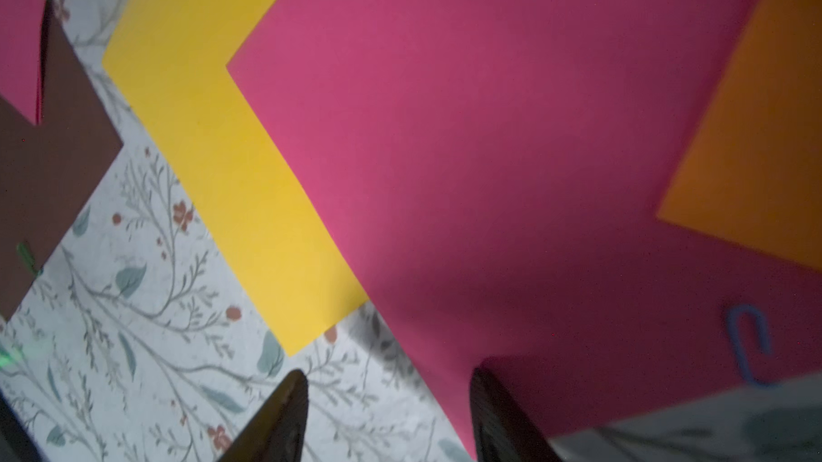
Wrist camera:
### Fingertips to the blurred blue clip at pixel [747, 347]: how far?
~8.7 centimetres.

